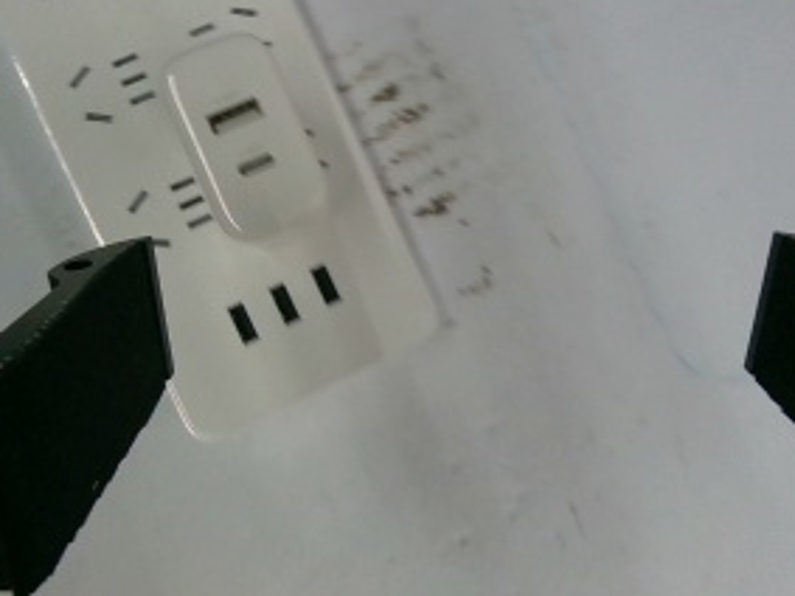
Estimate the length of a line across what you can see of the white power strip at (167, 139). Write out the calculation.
Real size ≈ 8.5 cm
Edge pixels: (71, 184), (323, 67)
Apparent size = √((323 − 71)² + (184 − 67)²) = 278 px
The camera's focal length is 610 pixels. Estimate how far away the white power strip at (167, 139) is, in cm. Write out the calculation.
Depth = focal length × real size ÷ apparent size = 610 × 8.5 ÷ 278 = 18.7 cm
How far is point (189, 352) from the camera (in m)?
0.186
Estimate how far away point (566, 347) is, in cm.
23.2
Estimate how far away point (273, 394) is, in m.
0.189
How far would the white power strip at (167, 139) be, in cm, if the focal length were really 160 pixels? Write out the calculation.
Depth = focal length × real size ÷ apparent size = 160 × 8.5 ÷ 278 = 4.9 cm
